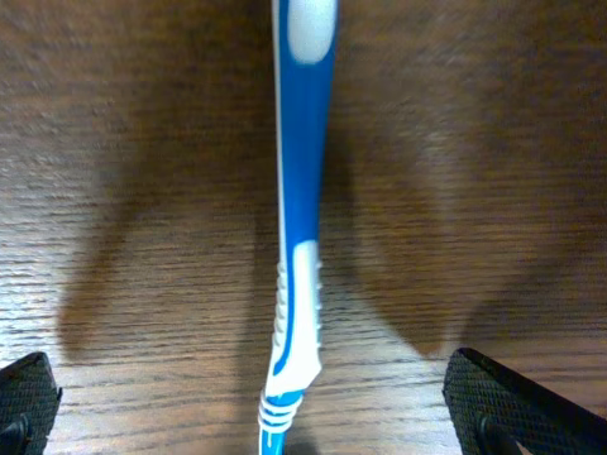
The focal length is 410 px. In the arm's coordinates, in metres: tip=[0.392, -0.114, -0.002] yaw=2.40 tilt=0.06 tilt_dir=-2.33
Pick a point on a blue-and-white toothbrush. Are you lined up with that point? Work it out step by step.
Blue-and-white toothbrush: pixel (302, 106)
Going straight down, the gripper lands at: (251, 354)
Offset right in the picture ≈ 0.008 m
Offset up in the picture ≈ 0.061 m
Picture right, in the arm's axes = (cos(yaw), sin(yaw)) = (cos(2.40), sin(2.40)) = (-0.737, 0.675)
Picture up, in the arm's axes = (-sin(yaw), cos(yaw)) = (-0.675, -0.737)
Move = offset right × picture right + offset up × picture up = 0.008 × (-0.737, 0.675) + 0.061 × (-0.675, -0.737) = (-0.047, -0.040) m
New position = tip + move = (0.392, -0.114) + (-0.047, -0.040) = (0.345, -0.154) m
Length of the move = √((-0.047)² + (-0.040)²) = 0.062 m
Lined up (within 0.02 m)? 0.062 ≥ 0.02, so no
